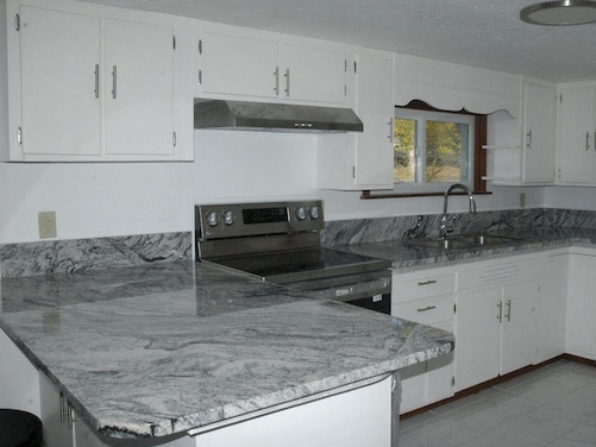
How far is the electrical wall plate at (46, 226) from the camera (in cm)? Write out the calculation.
Edges: (46, 211), (48, 239)
True span ≈ 12.6 cm
Span in the image = sqrt((48 - 46)^2 + (239 - 211)^2) = 28 px
Focal length ≈ 610 px
Depth = focal length * true span / span in the image = 610 * 12.6 / 28 = 274.5 cm
